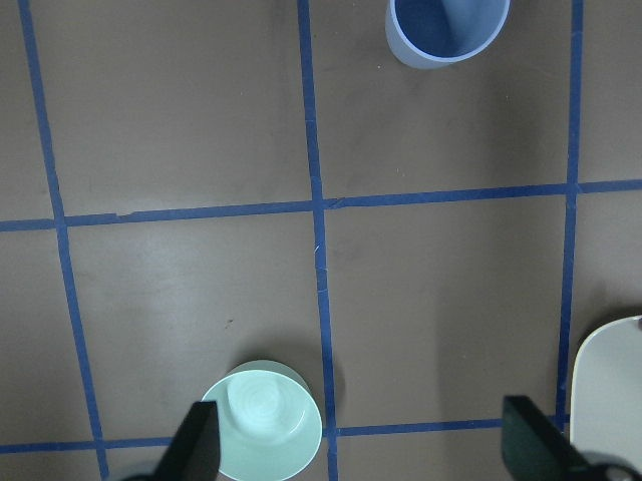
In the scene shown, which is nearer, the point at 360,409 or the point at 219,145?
the point at 219,145

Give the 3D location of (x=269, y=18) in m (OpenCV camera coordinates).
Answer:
(-0.045, -0.190, 0.394)

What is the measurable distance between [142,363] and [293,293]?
0.542ft

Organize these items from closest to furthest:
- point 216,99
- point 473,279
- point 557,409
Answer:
point 216,99, point 473,279, point 557,409

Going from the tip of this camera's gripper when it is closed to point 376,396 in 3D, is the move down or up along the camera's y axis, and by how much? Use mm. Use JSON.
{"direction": "down", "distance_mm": 97}

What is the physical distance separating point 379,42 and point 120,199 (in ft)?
0.886

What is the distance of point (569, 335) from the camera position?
17.81 inches

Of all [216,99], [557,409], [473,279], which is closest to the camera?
[216,99]

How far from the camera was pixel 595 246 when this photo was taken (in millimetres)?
434

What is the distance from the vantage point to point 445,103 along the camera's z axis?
409 mm

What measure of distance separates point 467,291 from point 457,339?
5.0 centimetres

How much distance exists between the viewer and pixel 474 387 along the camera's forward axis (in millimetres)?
464

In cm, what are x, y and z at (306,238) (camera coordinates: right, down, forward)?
(-1.5, -0.3, 43.3)

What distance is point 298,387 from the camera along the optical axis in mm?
454

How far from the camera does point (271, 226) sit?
0.431 meters

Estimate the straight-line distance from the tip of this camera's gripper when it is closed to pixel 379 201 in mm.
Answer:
285

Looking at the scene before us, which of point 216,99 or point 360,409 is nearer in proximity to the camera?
point 216,99

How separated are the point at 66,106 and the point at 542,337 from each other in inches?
19.30

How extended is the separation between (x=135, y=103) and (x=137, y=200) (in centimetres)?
8.6

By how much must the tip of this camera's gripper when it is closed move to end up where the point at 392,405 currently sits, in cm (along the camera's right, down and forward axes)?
(5.9, 10.6, 30.8)

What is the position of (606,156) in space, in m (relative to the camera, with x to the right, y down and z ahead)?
(0.255, -0.077, 0.417)

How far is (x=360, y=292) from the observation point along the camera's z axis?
1.456 feet

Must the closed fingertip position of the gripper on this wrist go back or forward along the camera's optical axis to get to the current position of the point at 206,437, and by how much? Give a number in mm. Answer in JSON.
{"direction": "back", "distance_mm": 30}

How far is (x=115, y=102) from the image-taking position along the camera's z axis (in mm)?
409

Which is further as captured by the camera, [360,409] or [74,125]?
[360,409]

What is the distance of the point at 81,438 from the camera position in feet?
1.549

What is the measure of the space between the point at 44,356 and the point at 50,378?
2.4 cm
